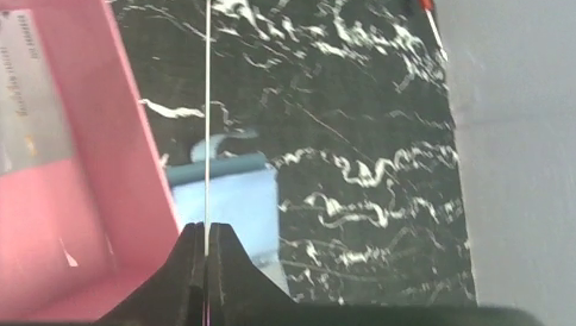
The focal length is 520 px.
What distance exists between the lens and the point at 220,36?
38.4 centimetres

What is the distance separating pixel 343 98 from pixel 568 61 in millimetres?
262

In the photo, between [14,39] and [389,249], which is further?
[389,249]

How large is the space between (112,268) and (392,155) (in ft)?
1.092

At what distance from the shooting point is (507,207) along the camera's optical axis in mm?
619

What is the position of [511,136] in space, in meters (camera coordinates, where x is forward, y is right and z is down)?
(0.618, 0.247, -0.030)

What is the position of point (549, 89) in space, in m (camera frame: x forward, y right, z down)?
(0.594, 0.276, -0.078)

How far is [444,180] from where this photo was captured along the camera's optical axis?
616mm

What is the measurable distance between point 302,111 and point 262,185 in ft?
0.321

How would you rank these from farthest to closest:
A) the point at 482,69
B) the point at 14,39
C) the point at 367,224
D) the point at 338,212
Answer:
1. the point at 482,69
2. the point at 367,224
3. the point at 338,212
4. the point at 14,39

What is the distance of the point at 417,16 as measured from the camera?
24.52 inches

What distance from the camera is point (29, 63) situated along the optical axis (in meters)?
0.268

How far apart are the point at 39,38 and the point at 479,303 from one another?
56.1 cm

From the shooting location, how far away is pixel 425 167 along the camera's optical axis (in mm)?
586

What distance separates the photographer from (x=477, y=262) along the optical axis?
2.096 ft

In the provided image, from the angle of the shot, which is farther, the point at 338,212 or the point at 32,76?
the point at 338,212

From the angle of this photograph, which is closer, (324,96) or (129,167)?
(129,167)

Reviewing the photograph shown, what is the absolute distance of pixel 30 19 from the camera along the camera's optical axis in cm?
27.2

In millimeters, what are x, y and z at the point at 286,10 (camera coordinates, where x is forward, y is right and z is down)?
(444, -3, -130)

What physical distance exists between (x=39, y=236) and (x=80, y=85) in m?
0.082

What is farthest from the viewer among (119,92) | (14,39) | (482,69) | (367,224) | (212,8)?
(482,69)

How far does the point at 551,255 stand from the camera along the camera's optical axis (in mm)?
590

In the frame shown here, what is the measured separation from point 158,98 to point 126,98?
9.8 cm
